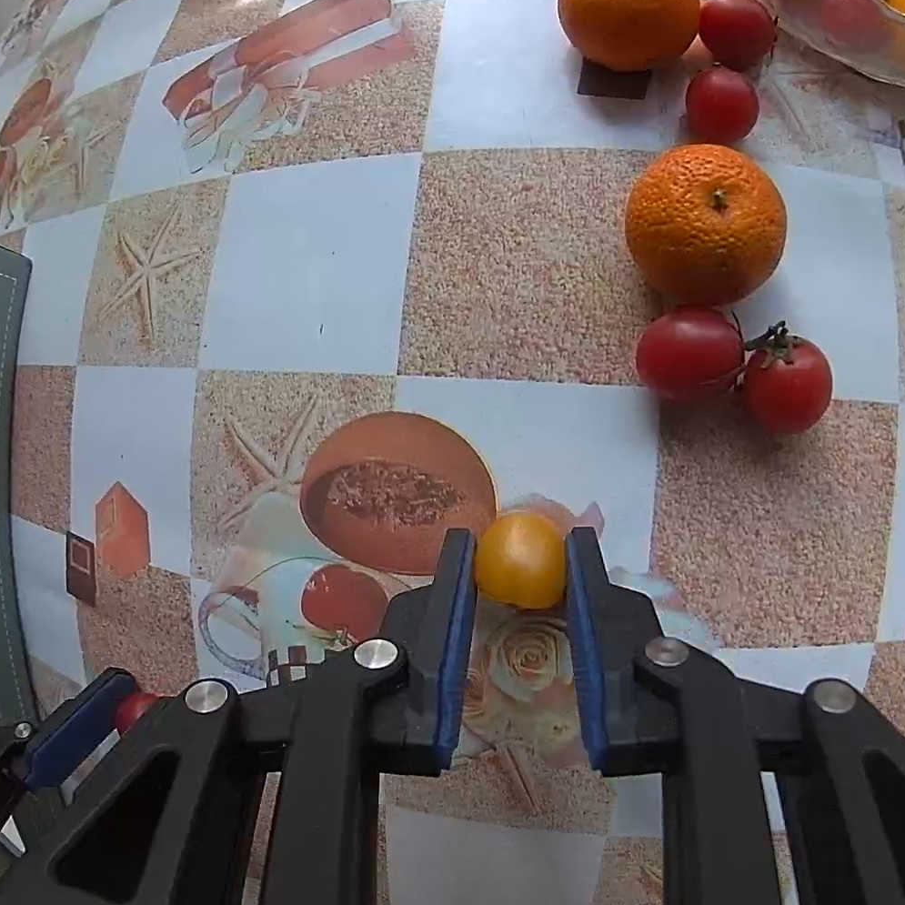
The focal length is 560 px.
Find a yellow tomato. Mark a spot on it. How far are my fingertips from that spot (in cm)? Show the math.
Where the fingertips would meet: pixel (521, 560), depth ≈ 12.9 cm
Yellow tomato: pixel (520, 559), depth ≈ 11.0 cm
Ahead = object depth - fingertip depth = 11.0 - 12.9 = -1.9 cm
Right of the fingertips ≈ 0.0 cm
Down from the fingertips ≈ -0.6 cm
Total distance = √(ahead² + right² + down²) = √((-1.9)² + 0.0² + (-0.6)²) = 2.0 cm
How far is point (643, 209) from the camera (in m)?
0.110
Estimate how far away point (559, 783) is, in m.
0.126
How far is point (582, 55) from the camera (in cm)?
13.9
